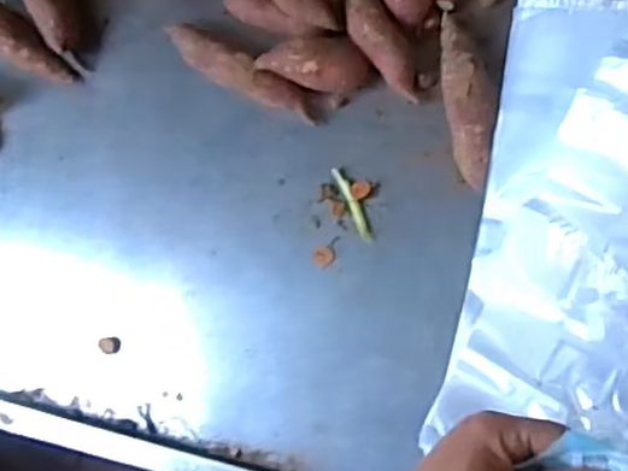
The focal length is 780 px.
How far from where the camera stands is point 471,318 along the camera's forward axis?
560 mm

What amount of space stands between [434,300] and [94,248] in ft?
0.886

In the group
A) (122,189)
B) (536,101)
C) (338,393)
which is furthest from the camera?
(122,189)

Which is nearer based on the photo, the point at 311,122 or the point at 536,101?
the point at 536,101

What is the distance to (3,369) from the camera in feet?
2.209

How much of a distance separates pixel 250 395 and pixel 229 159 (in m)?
0.181

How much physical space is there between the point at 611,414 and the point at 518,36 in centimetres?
26.7

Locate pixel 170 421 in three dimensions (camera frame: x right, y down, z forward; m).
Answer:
(-0.103, 0.139, 0.626)

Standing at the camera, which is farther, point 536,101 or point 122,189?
point 122,189

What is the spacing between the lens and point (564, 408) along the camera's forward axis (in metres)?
0.531

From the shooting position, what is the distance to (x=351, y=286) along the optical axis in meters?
0.595

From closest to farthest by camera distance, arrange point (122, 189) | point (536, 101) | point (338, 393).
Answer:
1. point (536, 101)
2. point (338, 393)
3. point (122, 189)

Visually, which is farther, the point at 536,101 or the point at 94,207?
the point at 94,207

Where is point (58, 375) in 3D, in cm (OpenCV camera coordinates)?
(-19.1, 10.7, 65.9)

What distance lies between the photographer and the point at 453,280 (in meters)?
0.574

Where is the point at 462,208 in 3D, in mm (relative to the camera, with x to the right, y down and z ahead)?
(111, -20, 576)

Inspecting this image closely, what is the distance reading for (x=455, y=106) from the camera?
55.7cm

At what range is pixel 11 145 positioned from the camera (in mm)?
693

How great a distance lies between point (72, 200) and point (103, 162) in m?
0.038

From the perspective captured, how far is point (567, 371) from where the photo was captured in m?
0.535

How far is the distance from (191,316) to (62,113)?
0.660 ft

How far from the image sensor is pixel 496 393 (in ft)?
1.777

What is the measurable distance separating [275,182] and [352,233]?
0.238ft
